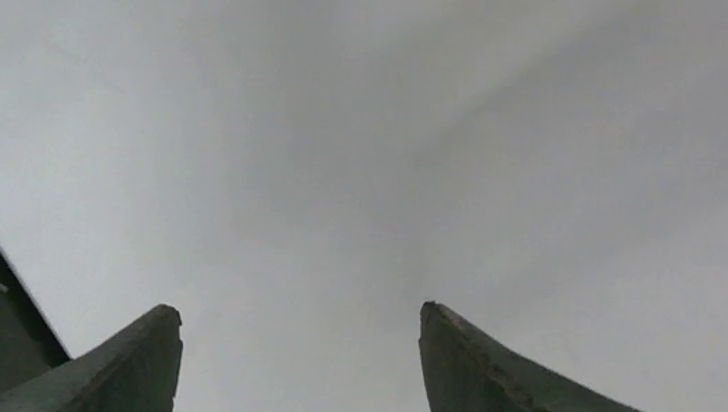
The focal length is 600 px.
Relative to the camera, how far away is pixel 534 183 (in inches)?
8.98

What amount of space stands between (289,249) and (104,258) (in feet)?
0.25

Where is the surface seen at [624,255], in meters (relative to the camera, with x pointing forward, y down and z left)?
(0.227, 0.019, -0.094)

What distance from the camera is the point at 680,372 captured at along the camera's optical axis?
0.23 metres

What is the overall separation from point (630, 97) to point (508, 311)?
0.09m

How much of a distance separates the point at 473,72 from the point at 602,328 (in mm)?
106

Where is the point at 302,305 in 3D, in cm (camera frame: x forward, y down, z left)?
(23.1, 3.9, 2.4)

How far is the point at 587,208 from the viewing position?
0.747 feet

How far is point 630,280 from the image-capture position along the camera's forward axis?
0.746 ft

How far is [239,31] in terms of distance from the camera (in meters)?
0.23

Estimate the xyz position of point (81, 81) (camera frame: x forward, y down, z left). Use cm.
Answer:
(23.3, -5.0, 11.4)

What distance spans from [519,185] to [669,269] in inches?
2.43

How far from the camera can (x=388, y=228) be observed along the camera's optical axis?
0.23 m

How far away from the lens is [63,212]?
0.23m

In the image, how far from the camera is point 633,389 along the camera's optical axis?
0.23m

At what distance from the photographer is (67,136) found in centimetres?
23.3

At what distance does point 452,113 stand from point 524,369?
0.14 meters
